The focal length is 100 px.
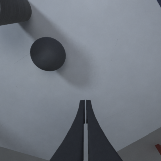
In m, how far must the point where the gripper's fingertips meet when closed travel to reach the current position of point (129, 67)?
0.225

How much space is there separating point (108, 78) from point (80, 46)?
0.127 meters

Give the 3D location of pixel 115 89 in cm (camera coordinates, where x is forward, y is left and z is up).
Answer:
(31.1, -11.4, -3.1)

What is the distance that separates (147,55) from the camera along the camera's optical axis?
0.254 m

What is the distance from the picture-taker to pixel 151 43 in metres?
0.238

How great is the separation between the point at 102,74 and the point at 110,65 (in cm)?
3.3

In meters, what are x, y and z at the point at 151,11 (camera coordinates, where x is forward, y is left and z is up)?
(0.206, -0.158, 0.154)

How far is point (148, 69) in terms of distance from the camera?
0.274 meters

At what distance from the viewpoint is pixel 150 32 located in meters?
0.226

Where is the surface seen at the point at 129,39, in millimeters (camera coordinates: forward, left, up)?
(235, -122, 103)

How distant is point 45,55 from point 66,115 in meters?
0.255

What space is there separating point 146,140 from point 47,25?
2723mm

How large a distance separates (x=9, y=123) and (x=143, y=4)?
557 millimetres

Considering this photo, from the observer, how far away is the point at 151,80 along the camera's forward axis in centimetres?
29.2

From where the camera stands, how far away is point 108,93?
0.318 metres

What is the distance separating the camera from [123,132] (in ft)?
1.391

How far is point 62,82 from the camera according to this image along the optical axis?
0.299 metres

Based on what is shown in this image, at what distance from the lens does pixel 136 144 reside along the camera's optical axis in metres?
2.078

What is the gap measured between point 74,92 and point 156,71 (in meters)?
0.260
